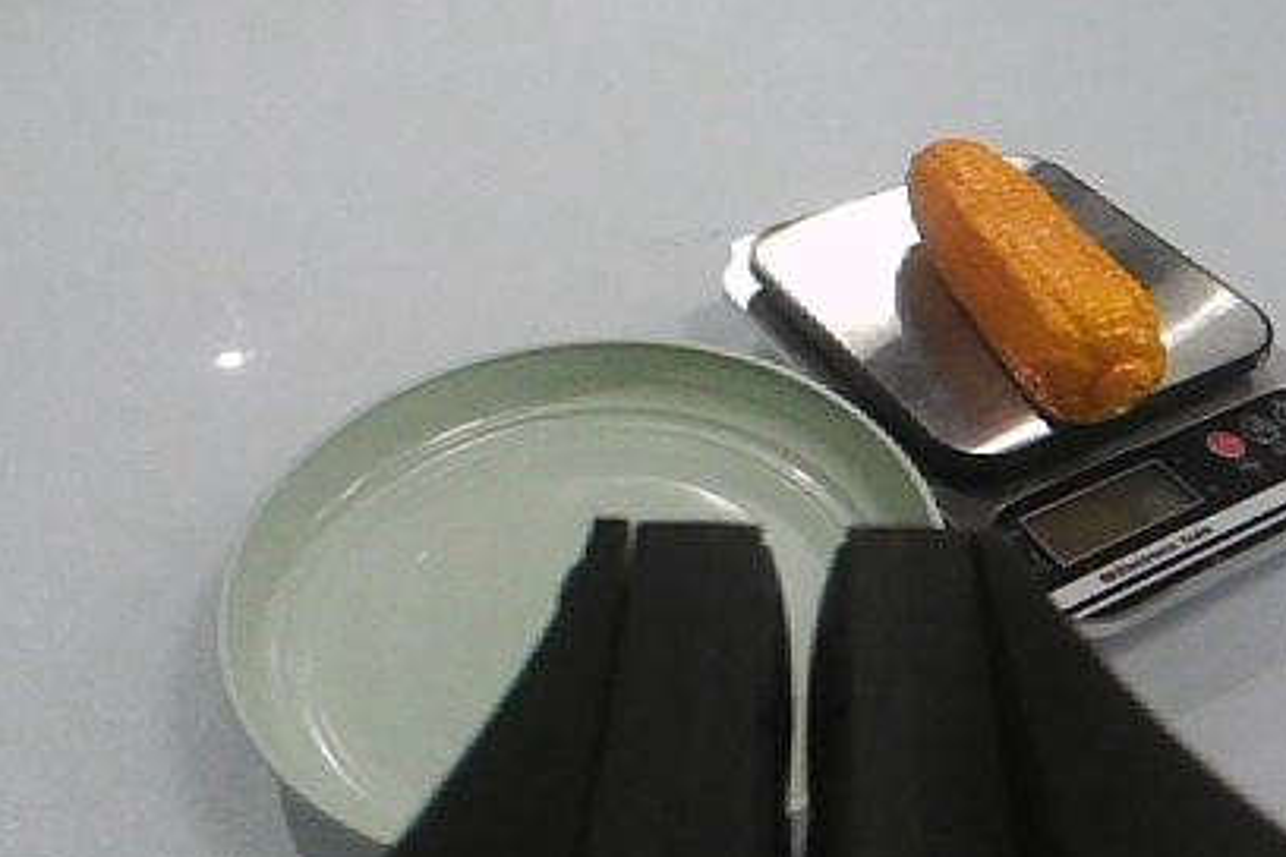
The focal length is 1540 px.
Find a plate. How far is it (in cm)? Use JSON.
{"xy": [398, 568], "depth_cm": 44.6}
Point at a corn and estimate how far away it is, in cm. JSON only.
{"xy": [1057, 307], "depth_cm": 45.3}
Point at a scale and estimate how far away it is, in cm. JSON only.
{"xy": [1246, 448], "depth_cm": 48.1}
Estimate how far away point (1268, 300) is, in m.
0.588
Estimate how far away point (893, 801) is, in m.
0.086
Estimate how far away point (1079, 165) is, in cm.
66.8
